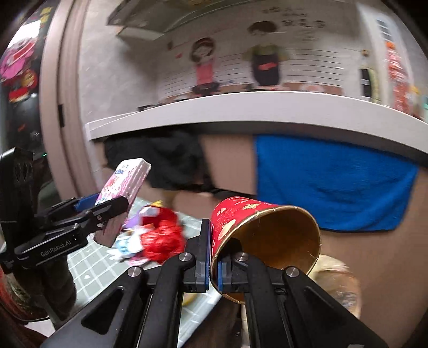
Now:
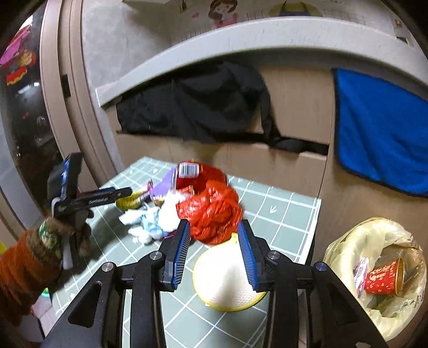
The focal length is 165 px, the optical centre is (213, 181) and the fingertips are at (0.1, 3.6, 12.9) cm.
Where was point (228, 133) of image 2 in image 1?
[181, 184]
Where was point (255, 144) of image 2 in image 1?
[202, 192]
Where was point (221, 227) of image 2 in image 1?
[170, 252]
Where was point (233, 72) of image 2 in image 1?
[183, 140]
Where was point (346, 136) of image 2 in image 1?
[265, 190]
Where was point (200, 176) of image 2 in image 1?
[159, 216]
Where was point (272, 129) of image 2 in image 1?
[210, 183]
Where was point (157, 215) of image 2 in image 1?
[128, 241]
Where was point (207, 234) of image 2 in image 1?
[159, 257]
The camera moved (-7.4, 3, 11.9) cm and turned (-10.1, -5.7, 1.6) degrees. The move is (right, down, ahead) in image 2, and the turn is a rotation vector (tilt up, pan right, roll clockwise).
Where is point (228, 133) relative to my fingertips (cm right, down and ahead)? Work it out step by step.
In image 1: (181, 184)
Lens distortion: small
With the camera's turn undone = (181, 184) rotated by (10.1, 5.7, -1.6) degrees = (197, 156)
Disparity in x = 197 - 228 = -31 px
Pixels from centre = 197 - 213 = -16 px
Depth = (focal length * move right - pixels from centre * move ahead) / disparity = (165 * (-7.4) - (-16) * 11.9) / (-31) = (-1221 - (-190.4)) / (-31) = -1030.6 / (-31) = 33.2 cm
Right of the camera: about 3.1 cm
Down from the camera: about -10.1 cm
Offset = (right, down, depth) - fingertips = (3.1, -10.1, 33.2) - (0.1, 3.6, 12.9) = (3.0, -13.7, 20.3) cm
Between the fingers? no
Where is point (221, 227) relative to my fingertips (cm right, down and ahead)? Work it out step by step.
In image 1: (170, 252)
Lens distortion: too large to triangulate
Depth: about 26.0 cm
Right of the camera: about 1.4 cm
Down from the camera: about 7.5 cm
Offset = (right, down, depth) - fingertips = (1.4, 7.5, 26.0) - (0.1, 3.6, 12.9) = (1.3, 3.9, 13.1) cm
Between the fingers? no
